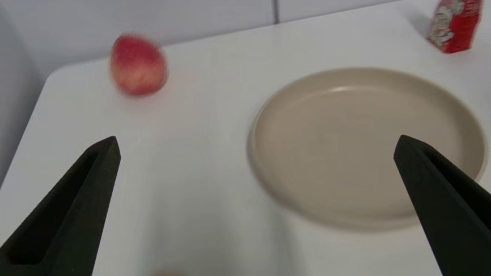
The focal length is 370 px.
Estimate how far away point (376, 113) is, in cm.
39.8
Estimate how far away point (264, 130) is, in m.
0.390
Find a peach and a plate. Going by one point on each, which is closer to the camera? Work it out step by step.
Peach: pixel (139, 72), depth ≈ 46.1 cm
Plate: pixel (333, 120), depth ≈ 40.1 cm
Compare the depths: 40.1 < 46.1
Closer: plate
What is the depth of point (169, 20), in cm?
57.4
